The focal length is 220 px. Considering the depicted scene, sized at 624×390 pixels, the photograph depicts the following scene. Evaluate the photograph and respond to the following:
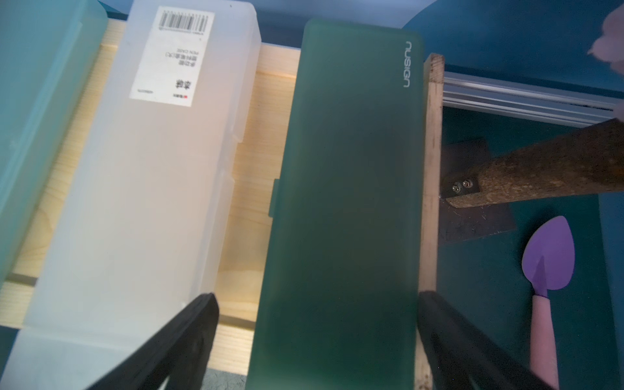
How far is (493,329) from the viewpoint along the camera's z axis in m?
0.315

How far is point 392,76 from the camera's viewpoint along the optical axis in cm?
12.5

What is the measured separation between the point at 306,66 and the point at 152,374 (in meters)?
0.134

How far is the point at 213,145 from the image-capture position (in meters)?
0.118

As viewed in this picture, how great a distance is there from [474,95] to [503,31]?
6.7 cm

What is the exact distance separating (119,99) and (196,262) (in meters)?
0.097

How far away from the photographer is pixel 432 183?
5.18 inches

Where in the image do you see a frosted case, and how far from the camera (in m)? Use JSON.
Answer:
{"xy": [142, 168], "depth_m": 0.115}

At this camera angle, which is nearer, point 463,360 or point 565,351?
point 463,360

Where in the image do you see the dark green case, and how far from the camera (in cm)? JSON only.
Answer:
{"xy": [344, 202], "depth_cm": 11.0}

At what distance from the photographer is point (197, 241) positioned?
10.7cm

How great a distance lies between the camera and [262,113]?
157mm

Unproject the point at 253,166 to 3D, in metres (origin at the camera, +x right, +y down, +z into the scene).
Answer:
(-0.040, -0.012, 0.149)

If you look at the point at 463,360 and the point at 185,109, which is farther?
the point at 185,109

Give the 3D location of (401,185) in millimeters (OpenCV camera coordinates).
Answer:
(46, 0, 113)

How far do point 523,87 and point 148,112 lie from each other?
0.404 meters

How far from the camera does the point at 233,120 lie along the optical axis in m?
0.121

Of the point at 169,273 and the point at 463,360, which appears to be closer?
the point at 463,360

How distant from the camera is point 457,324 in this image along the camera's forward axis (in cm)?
7.2
